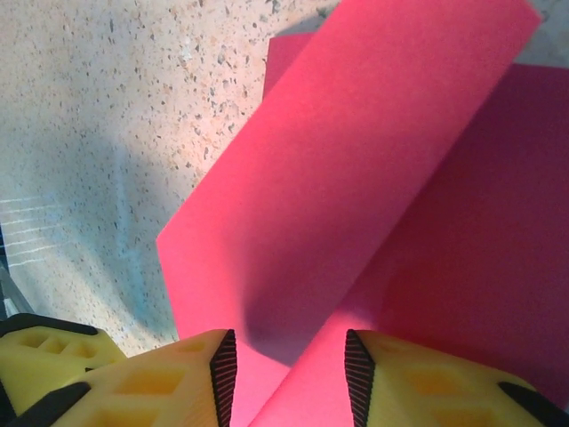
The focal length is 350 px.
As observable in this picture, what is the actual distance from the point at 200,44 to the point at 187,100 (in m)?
0.02

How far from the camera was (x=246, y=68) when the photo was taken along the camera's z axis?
0.11 metres

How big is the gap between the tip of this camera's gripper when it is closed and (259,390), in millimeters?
20

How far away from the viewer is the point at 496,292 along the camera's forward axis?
6.7 centimetres

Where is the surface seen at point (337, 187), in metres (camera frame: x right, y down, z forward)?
(0.010, -0.006, 0.071)

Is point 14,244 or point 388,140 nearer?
point 388,140

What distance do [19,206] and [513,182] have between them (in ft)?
1.50

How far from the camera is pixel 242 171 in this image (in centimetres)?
8.1

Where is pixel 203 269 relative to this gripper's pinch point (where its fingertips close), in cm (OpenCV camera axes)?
(-2.4, -2.0, 0.1)

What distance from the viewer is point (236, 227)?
84mm

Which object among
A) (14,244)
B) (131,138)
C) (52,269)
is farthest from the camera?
(14,244)

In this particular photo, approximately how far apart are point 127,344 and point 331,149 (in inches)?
8.60

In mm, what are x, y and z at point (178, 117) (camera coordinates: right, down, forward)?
(-44, -40, 141)

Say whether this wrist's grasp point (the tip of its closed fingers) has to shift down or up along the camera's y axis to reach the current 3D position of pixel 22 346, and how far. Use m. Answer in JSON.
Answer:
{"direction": "down", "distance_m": 0.019}

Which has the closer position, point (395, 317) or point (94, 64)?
point (395, 317)

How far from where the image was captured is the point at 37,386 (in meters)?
0.14

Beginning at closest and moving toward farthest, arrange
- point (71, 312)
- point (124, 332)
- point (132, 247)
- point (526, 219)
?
1. point (526, 219)
2. point (132, 247)
3. point (124, 332)
4. point (71, 312)

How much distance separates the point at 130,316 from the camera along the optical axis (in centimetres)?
21.6

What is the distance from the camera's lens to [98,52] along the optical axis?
178 mm

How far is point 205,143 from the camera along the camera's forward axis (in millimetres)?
132

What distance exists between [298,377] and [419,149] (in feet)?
0.25

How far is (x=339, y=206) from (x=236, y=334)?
49mm

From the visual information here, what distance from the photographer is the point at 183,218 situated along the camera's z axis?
0.09 m

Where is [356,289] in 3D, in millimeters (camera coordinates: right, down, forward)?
(17, 18, 85)

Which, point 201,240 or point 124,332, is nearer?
point 201,240

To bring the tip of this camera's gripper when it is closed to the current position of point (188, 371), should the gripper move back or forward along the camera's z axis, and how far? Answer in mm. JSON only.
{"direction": "back", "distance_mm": 25}

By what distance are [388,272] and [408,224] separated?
12mm
